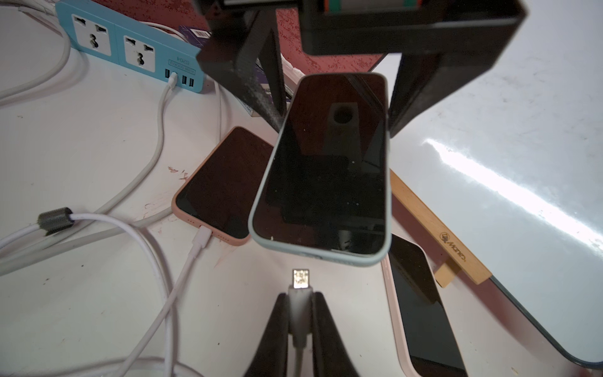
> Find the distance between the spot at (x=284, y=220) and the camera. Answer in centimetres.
10.7
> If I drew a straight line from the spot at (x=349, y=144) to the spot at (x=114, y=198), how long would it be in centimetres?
18.3
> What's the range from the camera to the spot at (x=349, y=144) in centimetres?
12.8
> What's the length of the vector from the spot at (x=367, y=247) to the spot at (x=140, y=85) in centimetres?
32.6
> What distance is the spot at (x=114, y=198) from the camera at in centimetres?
16.7
